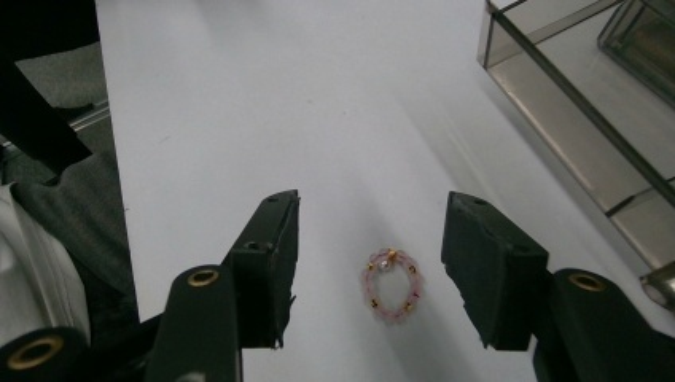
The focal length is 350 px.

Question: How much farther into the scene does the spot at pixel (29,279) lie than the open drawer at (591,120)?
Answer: 166 millimetres

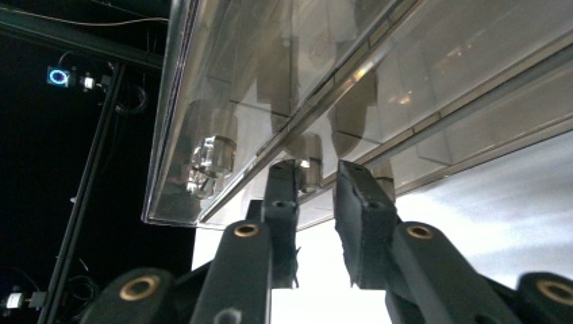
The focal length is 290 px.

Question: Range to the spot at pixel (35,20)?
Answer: 1096 millimetres

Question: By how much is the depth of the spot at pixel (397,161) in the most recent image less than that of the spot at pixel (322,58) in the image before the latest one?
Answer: 120 millimetres

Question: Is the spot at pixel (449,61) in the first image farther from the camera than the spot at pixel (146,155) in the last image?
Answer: no

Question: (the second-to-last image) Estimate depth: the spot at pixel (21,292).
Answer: 252 millimetres

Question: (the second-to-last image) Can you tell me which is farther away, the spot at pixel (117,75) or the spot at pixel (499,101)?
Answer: the spot at pixel (117,75)

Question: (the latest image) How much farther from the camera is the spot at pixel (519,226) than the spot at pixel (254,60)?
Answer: 23 millimetres

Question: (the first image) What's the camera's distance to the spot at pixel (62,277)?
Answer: 290 millimetres

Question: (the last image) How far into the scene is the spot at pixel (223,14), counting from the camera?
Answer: 55 millimetres

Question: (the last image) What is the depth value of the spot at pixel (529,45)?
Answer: 51 millimetres

